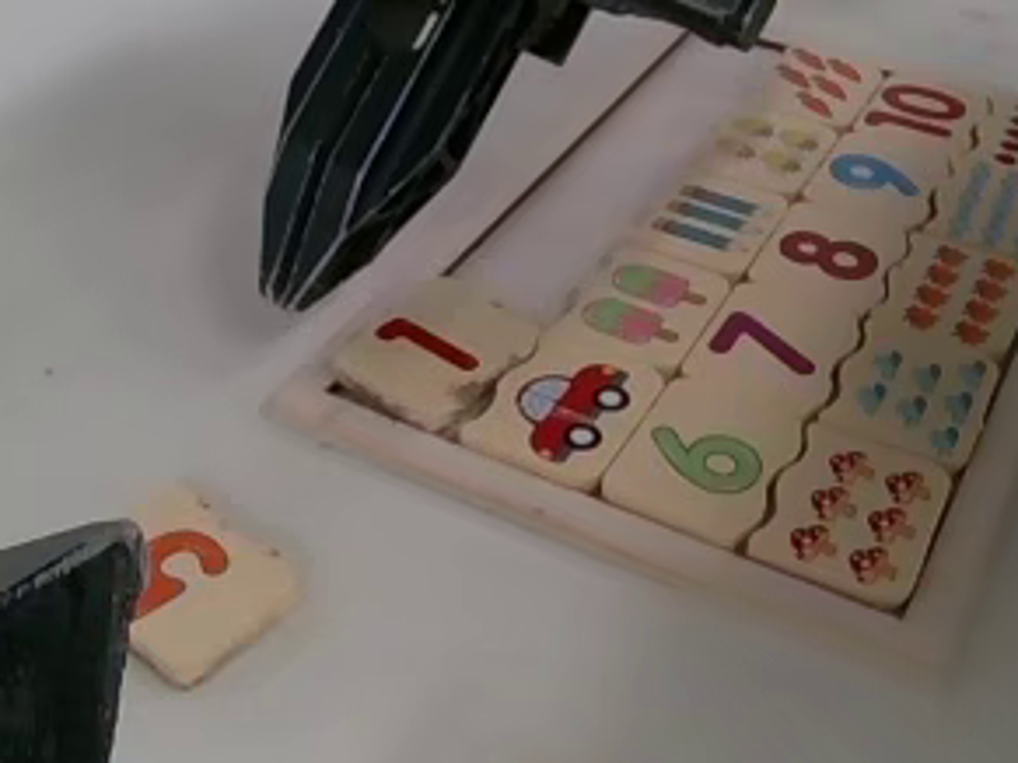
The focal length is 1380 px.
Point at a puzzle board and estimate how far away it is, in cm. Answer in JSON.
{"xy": [876, 306], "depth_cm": 28.7}
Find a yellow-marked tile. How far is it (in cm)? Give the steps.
Position in the image: (711, 446)
Endpoints: (644, 425), (768, 482)
Size in pixels = sqrt((768 - 644)**2 + (482 - 425)**2) = 136 px
Real size ~ 2.5 cm
Distance = focal length * real size / size in pixels = 1380 * 2.5 / 136 = 25.4 cm
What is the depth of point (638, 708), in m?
0.21
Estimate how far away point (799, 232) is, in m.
0.31
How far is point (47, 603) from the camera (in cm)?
8.1
